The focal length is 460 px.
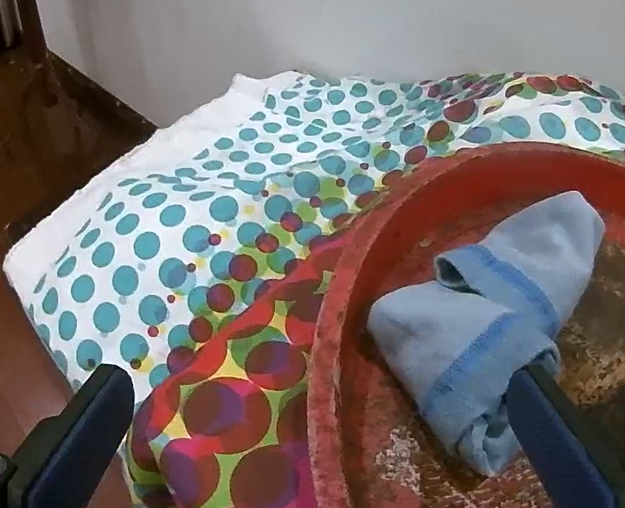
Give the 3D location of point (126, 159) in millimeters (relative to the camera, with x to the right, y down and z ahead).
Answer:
(-219, -109, 495)

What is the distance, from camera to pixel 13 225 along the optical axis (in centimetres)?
107.9

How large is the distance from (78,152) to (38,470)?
57.47 inches

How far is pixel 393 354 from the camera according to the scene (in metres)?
0.170

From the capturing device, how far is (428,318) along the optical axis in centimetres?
16.2

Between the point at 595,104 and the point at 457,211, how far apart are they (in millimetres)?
201

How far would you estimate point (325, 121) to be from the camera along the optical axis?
1.813 feet

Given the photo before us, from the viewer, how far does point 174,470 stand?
6.17 inches

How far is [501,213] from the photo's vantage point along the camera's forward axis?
258mm

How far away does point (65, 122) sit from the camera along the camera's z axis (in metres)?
1.375

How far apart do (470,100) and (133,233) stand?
32.2cm

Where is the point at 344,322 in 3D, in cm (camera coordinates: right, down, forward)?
(1.1, 2.4, 16.0)

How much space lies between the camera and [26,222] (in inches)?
42.84

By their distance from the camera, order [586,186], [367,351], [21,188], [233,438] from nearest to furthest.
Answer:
[233,438]
[367,351]
[586,186]
[21,188]

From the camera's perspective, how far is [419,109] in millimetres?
497

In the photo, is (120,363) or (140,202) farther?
(140,202)

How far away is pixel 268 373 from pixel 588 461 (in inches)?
5.37

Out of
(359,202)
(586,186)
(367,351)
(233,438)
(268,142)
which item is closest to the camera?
(233,438)

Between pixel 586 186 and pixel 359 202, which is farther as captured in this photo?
pixel 359 202

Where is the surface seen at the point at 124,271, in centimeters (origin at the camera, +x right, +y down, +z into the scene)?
(-15.6, 1.5, 35.6)

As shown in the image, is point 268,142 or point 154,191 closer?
point 154,191

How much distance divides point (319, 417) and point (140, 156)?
0.450 m

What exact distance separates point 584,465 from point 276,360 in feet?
0.451
